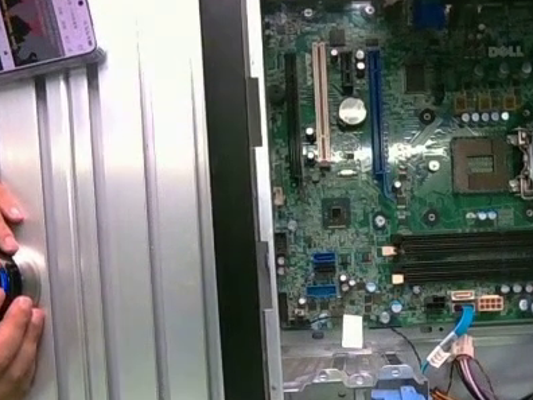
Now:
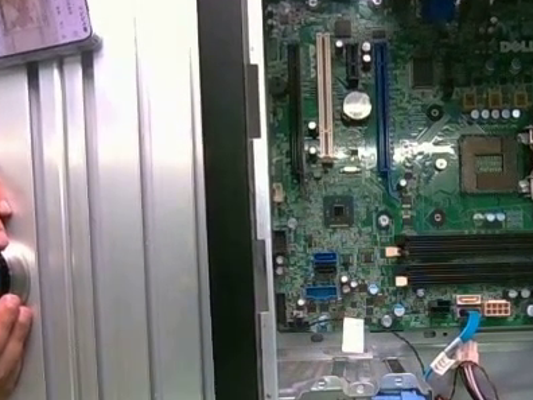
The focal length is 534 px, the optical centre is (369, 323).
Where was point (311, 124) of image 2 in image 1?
[309, 130]
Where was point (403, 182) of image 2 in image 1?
[397, 184]
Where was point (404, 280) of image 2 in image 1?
[400, 278]
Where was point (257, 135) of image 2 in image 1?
[259, 141]
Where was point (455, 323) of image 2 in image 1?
[450, 319]
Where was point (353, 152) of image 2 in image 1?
[349, 156]
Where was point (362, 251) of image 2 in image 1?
[360, 250]
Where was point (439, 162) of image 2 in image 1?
[432, 164]
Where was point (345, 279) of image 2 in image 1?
[343, 278]
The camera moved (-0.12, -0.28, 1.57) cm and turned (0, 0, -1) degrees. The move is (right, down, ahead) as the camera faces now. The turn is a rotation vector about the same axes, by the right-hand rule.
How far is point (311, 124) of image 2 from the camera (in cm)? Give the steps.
Match in image 1: (309, 130)
Lens distortion: small
With the camera's turn undone = (309, 130) rotated by (0, 0, 1) degrees = (312, 129)
Parallax in y = 129 - 124 = 5 px, too small to triangulate
Estimated depth ≈ 37.3 cm
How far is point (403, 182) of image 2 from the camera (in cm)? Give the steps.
Match in image 1: (397, 184)
Lens distortion: small
With the camera's turn undone = (397, 184) rotated by (0, 0, 1) degrees = (399, 185)
Parallax in x = 399 - 403 = -4 px, too small to triangulate
Estimated depth ≈ 38.1 cm
